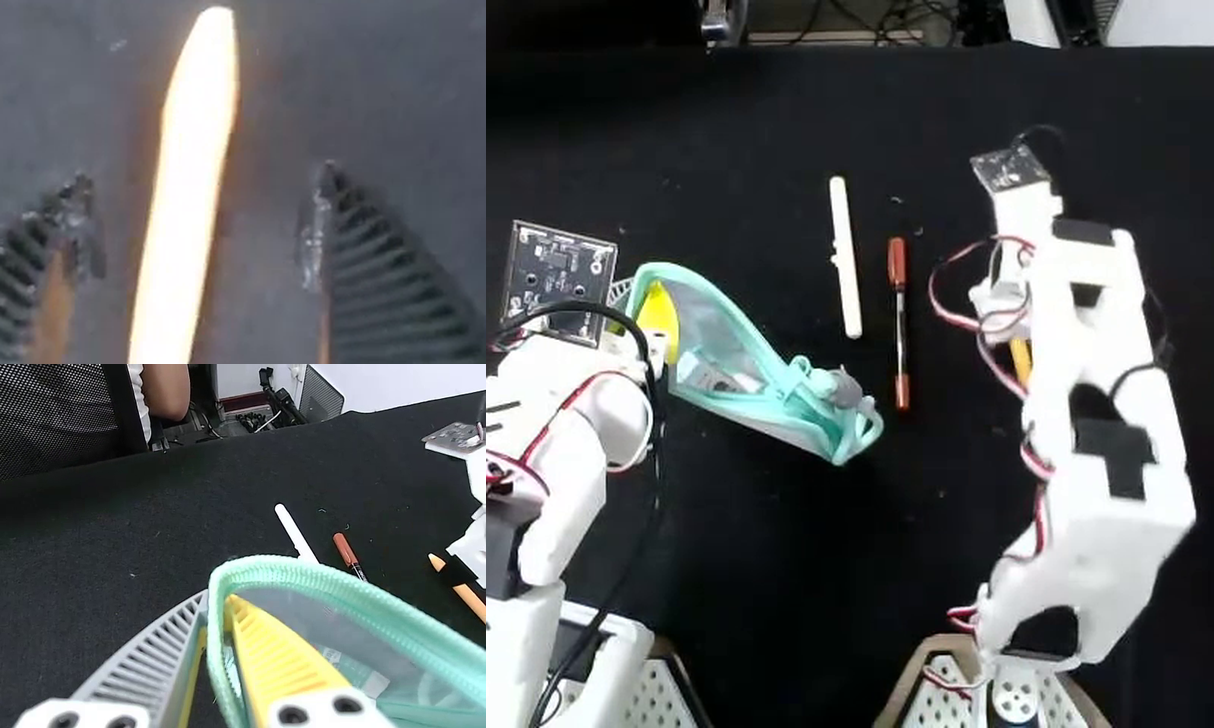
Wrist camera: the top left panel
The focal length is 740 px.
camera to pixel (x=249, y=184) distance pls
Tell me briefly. Along the camera's viewing axis, pixel (x=249, y=184) is 142 mm out.
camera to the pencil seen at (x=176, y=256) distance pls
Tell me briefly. Along the camera's viewing axis, the pencil seen at (x=176, y=256) is 136 mm out.
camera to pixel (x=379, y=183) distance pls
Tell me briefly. Along the camera's viewing axis, pixel (x=379, y=183) is 145 mm out.
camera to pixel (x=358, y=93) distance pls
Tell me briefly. Along the camera's viewing axis, pixel (x=358, y=93) is 137 mm out.
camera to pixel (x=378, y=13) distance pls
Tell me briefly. Along the camera's viewing axis, pixel (x=378, y=13) is 131 mm out.
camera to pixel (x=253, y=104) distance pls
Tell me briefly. Along the camera's viewing axis, pixel (x=253, y=104) is 136 mm out.
